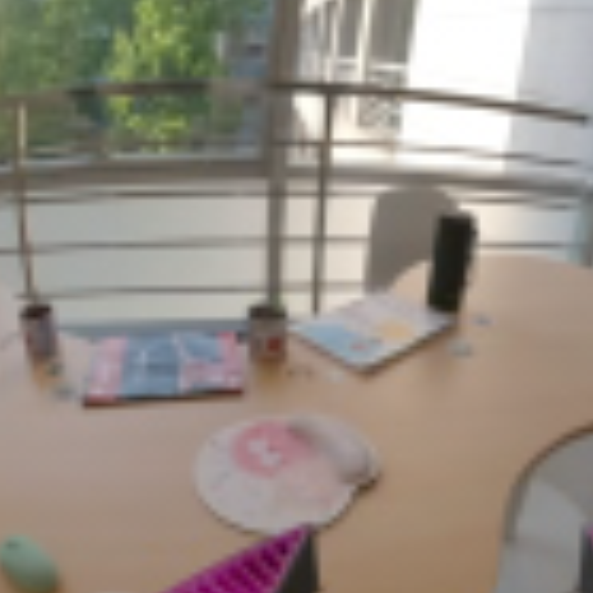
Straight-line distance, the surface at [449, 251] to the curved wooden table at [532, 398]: 0.4 m.
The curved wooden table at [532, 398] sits 0.9 m from the camera.
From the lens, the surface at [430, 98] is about 2.1 m away.
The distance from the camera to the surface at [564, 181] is 2.4 m.
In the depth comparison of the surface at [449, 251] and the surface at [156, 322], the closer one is the surface at [449, 251].
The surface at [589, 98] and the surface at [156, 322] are 2.4 m apart.
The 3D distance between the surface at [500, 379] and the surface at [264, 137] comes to 1.6 m.
